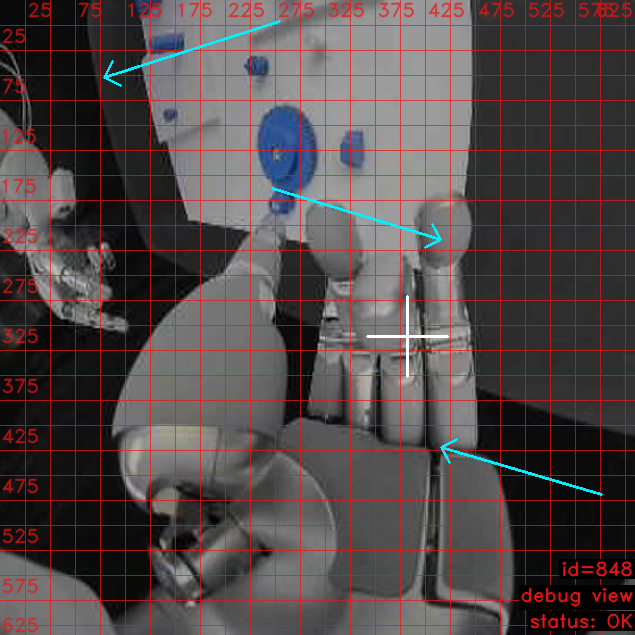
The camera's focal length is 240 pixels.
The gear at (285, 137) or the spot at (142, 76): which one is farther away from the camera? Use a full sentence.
Ranking the gear at (285, 137) and the spot at (142, 76) by depth, the farther comes out as the spot at (142, 76).
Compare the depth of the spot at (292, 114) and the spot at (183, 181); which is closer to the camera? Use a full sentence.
The spot at (292, 114) and the spot at (183, 181) differ in depth, and the closer of them is the spot at (292, 114).
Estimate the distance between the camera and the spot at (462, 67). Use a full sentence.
The spot at (462, 67) has a depth from the camera of 9.3 cm.
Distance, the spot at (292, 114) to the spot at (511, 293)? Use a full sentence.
As the crow flies, the spot at (292, 114) to the spot at (511, 293) is 20.9 cm.
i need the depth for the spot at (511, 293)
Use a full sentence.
The camera is separated from the spot at (511, 293) by 15.4 cm.
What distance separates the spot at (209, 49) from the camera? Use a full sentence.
Relative to the camera, the spot at (209, 49) sits at a depth of 15.7 cm.
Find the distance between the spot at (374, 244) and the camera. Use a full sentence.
In this image, the depth of the spot at (374, 244) is roughly 19.7 cm.
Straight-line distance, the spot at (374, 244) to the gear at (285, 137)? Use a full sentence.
Measured point to point, the spot at (374, 244) and the gear at (285, 137) are 10.3 cm apart.
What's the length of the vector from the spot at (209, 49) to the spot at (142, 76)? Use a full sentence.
The spot at (209, 49) and the spot at (142, 76) sit about 19.6 cm from each other.
